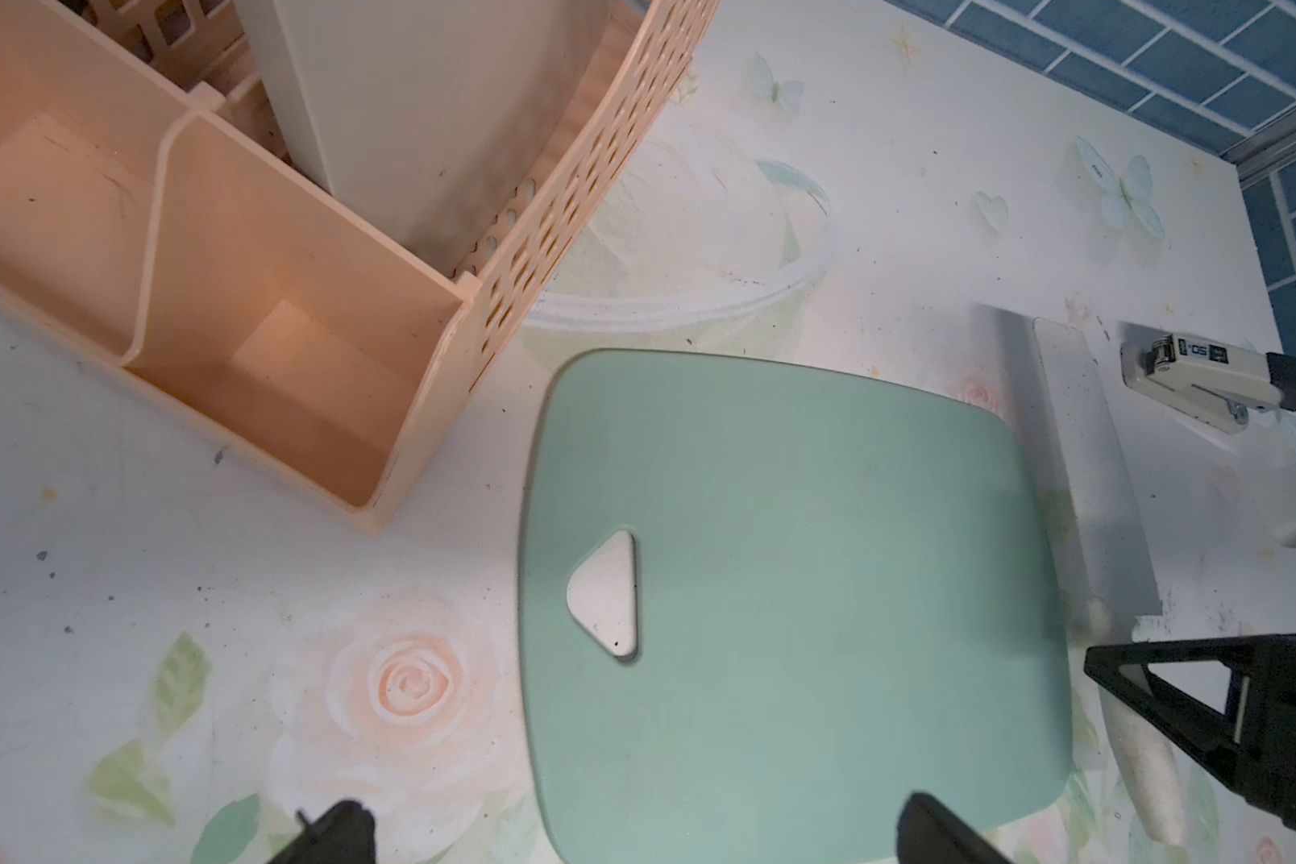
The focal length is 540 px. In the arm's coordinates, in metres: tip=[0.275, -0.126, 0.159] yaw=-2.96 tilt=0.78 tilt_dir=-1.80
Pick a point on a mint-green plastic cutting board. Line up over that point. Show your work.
Mint-green plastic cutting board: at (846, 670)
Spot straight below the gripper: (512, 688)
Offset right in the image ≈ 0.176 m
Offset up in the image ≈ 0.000 m
Image right, in the arm's axes = (cos(yaw), sin(yaw)) = (cos(-2.96), sin(-2.96)) = (-0.984, -0.181)
Image up, in the arm's axes = (-sin(yaw), cos(yaw)) = (0.181, -0.984)
Move = offset right · image right + offset up · image up = 0.176 · (-0.984, -0.181) + 0.000 · (0.181, -0.984) = (-0.173, -0.032) m
Goal = tip + move = (0.275, -0.126) + (-0.173, -0.032) = (0.102, -0.158) m
Length of the move = √((-0.173)² + (-0.032)²) = 0.176 m
Lined up to begin with (within 0.02 m)? 0.176 ≥ 0.02, so no
